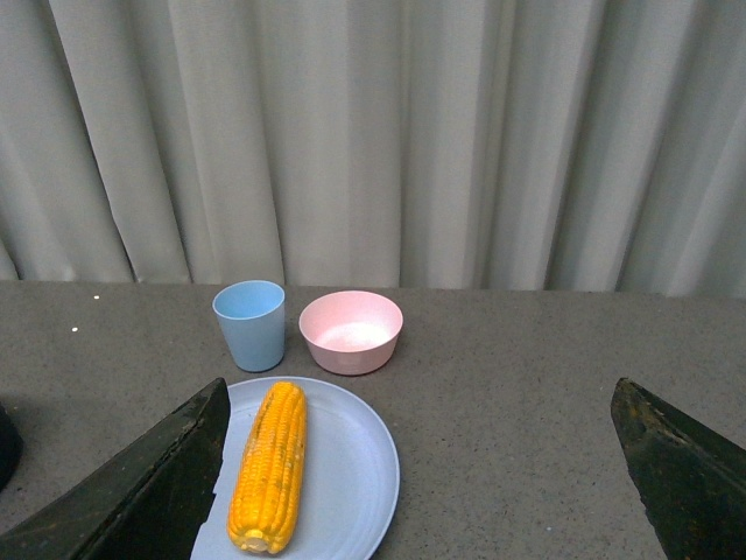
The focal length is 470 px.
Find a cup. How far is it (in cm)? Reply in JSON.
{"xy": [251, 324], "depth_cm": 48.3}
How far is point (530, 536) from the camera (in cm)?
35.8
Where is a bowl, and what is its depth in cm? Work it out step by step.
Pixel: (351, 330)
Endpoints: (302, 333), (399, 333)
Size in the image = 399 − 302 = 97 px
Actual size ≈ 11.2 cm
Distance = focal length × actual size ÷ size in the image = 470 × 11.2 ÷ 97 = 54.3 cm
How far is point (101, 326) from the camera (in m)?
0.608
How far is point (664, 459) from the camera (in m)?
0.080
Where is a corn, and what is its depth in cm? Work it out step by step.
Pixel: (272, 467)
Endpoints: (241, 462), (303, 472)
Size in the image = √((303 − 241)² + (472 − 462)²) = 63 px
Actual size ≈ 5.0 cm
Distance = focal length × actual size ÷ size in the image = 470 × 5.0 ÷ 63 = 37.3 cm
